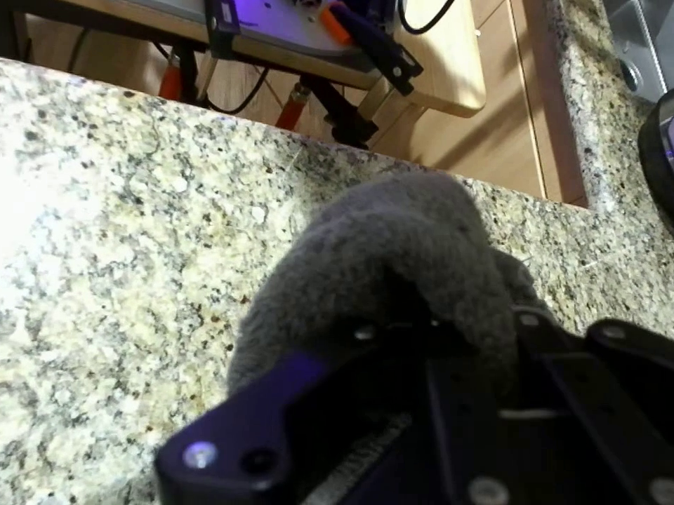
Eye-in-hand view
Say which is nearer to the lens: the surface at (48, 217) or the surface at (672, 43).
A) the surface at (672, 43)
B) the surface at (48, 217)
B
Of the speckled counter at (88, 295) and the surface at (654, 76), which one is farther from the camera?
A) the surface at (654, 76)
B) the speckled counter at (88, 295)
A
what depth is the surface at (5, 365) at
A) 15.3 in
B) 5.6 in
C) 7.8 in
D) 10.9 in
D
